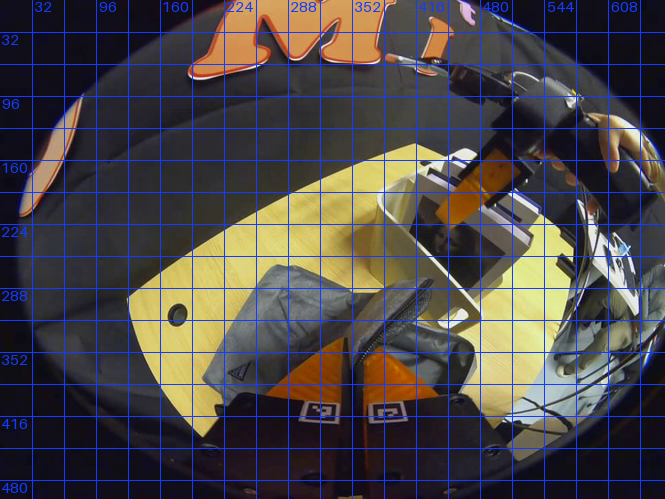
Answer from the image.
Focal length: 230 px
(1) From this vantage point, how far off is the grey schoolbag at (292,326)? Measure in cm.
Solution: 34.3 cm.
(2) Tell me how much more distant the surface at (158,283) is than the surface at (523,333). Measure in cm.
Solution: 10.6 cm.
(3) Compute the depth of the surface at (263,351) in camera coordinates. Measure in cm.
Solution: 31.5 cm.
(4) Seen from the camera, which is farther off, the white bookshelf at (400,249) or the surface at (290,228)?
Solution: The surface at (290,228).
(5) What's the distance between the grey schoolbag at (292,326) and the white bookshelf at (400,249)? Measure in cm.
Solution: 22.2 cm.
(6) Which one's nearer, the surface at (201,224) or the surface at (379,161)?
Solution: The surface at (201,224).
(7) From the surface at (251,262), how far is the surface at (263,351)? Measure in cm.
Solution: 21.8 cm.
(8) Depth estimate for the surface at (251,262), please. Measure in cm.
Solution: 45.3 cm.
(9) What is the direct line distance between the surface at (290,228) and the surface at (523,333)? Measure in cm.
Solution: 60.8 cm.
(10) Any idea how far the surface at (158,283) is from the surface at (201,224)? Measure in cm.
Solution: 21.1 cm.
